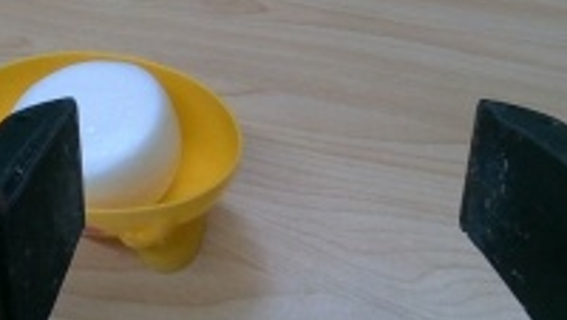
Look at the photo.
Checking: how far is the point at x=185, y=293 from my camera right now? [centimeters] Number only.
25
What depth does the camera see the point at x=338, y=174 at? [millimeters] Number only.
281
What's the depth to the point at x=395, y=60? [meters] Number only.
0.32
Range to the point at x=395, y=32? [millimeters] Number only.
336
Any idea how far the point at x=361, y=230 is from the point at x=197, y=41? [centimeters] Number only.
15
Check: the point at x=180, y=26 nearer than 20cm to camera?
nope
